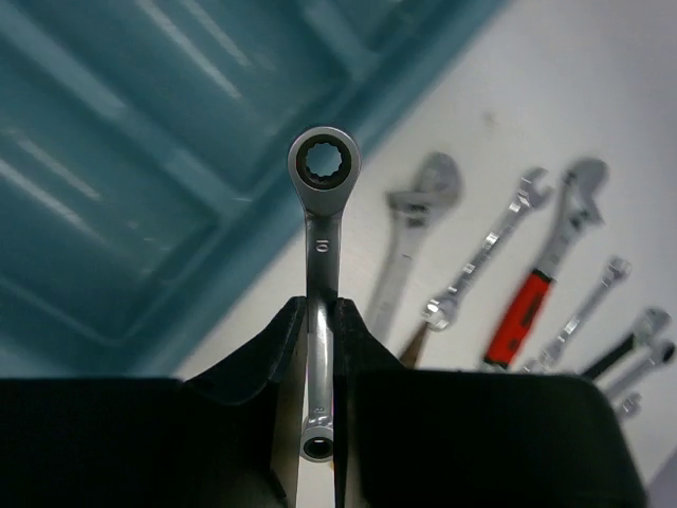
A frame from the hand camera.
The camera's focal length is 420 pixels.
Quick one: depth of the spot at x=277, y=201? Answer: about 9.1 in
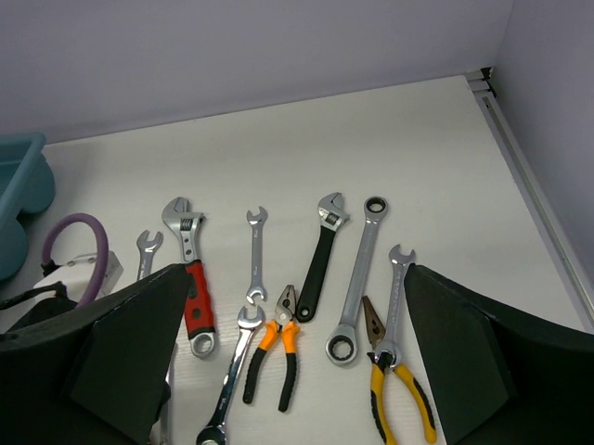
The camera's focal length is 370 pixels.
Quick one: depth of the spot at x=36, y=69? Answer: about 24.0 in
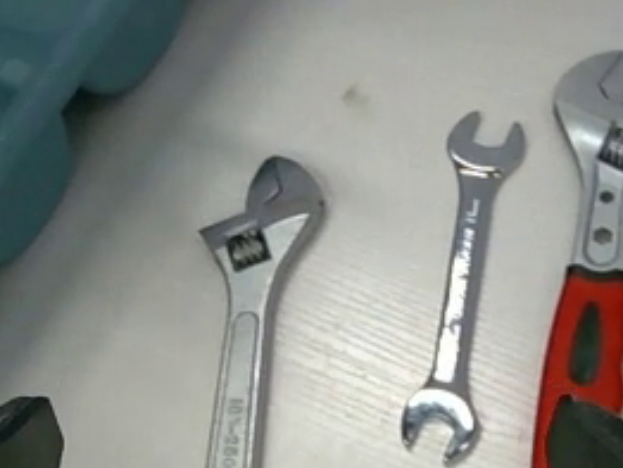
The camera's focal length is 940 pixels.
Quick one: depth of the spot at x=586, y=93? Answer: about 18.4 in
